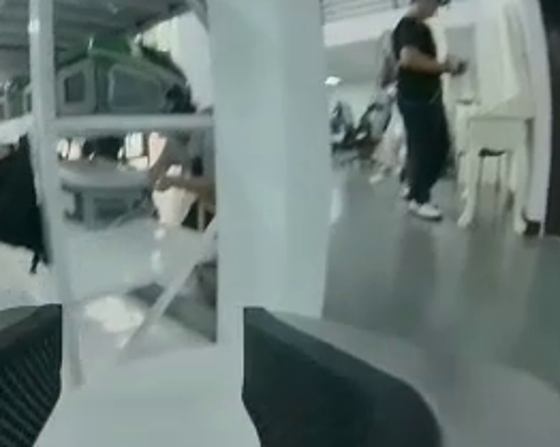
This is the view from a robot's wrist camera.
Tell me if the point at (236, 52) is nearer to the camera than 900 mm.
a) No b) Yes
b
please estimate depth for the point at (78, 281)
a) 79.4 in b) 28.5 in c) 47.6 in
b
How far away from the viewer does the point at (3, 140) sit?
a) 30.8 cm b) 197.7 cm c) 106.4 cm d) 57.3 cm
d
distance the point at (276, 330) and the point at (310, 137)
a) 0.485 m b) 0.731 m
b
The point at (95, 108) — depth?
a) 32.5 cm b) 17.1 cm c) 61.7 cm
c
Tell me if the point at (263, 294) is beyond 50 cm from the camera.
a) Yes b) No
a
